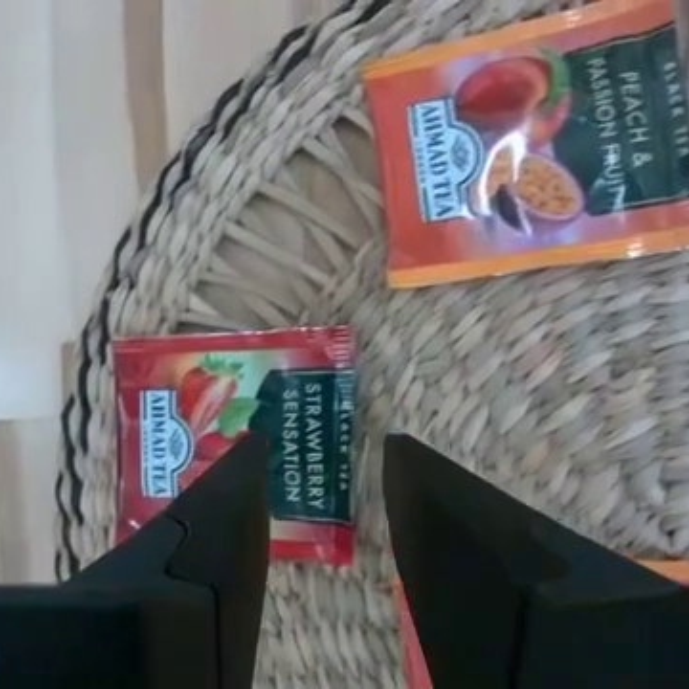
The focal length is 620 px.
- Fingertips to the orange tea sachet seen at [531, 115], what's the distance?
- 0.107 meters
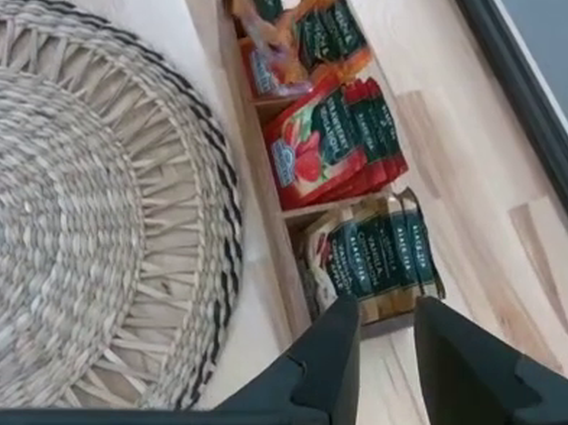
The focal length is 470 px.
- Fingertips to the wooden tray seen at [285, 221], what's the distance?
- 0.182 meters
